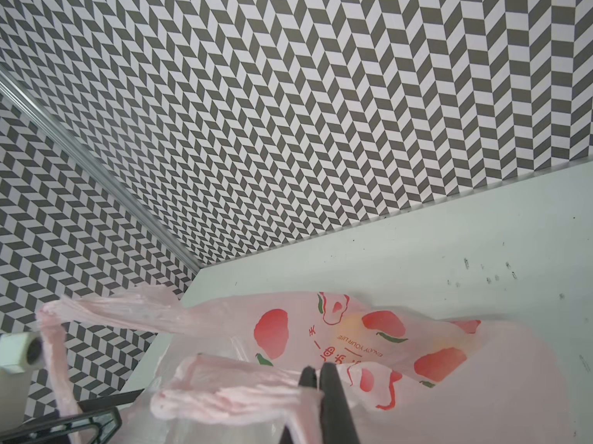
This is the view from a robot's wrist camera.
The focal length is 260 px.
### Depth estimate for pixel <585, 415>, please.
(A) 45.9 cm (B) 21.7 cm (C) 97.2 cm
(B) 21.7 cm

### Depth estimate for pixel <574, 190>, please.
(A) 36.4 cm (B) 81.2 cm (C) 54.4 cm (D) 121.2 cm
(A) 36.4 cm

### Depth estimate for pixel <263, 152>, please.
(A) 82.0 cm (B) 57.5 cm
(B) 57.5 cm

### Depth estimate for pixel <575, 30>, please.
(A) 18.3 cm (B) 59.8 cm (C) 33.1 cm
(C) 33.1 cm

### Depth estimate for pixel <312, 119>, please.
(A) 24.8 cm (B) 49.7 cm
(B) 49.7 cm

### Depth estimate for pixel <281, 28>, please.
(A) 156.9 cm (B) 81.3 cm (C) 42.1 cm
(C) 42.1 cm

